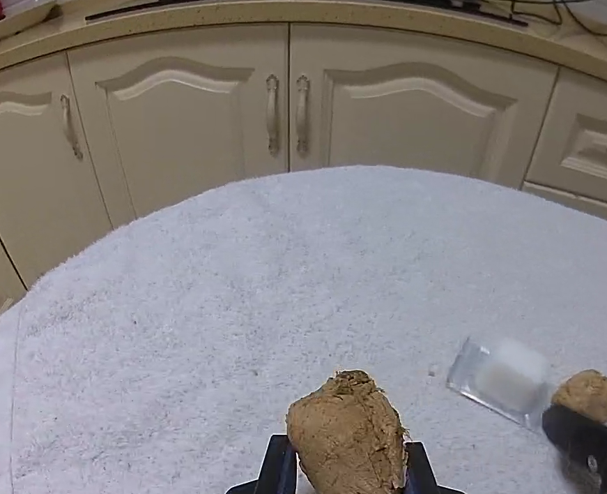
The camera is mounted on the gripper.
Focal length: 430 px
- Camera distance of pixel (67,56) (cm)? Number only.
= 63.7
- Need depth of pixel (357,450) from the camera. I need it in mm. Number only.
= 101
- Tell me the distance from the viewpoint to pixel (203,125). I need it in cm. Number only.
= 68.5
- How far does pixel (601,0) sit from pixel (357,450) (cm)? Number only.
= 117.4
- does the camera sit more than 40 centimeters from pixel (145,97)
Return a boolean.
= true
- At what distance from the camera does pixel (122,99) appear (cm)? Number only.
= 67.8
